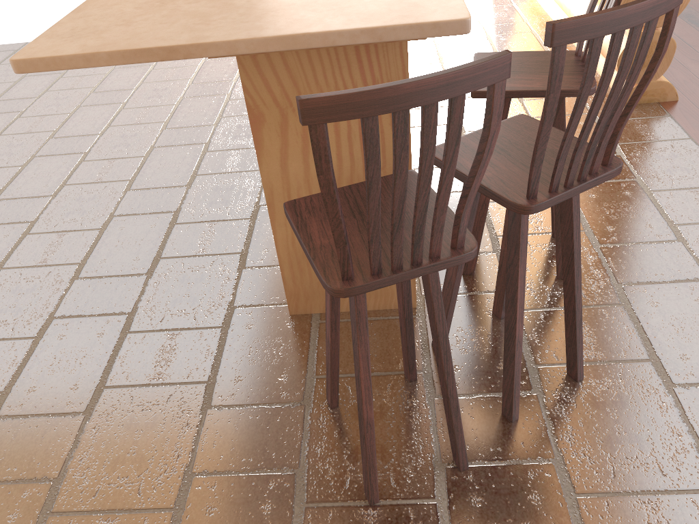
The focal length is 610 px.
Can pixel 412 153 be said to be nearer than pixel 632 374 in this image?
No

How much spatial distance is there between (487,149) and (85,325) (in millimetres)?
2072

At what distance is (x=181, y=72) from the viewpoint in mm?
5090

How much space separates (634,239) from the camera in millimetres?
2750

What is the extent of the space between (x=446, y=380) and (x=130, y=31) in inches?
51.6

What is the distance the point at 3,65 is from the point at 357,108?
592 cm

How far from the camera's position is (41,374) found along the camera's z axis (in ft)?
7.95

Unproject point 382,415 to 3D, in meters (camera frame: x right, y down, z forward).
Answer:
(0.12, 0.54, 2.11)

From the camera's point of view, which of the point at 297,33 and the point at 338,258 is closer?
the point at 338,258

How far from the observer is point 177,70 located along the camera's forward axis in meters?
5.14

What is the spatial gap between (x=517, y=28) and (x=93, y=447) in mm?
4664

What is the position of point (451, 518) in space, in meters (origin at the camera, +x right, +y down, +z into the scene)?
(0.30, 0.76, 1.79)

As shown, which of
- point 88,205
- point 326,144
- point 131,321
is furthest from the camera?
point 88,205

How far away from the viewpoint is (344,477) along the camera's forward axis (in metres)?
1.93

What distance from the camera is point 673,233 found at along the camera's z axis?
109 inches

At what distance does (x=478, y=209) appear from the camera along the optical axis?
8.12 feet

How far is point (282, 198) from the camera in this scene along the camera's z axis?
87.1 inches

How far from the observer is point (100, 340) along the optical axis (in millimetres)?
2547

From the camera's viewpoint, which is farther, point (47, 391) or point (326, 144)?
point (47, 391)

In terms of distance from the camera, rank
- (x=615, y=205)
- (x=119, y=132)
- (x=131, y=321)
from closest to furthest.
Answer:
1. (x=131, y=321)
2. (x=615, y=205)
3. (x=119, y=132)

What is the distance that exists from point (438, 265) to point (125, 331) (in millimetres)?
1683

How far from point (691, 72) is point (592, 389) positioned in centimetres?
305

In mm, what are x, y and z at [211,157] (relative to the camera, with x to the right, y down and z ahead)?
(-863, -657, 3797)
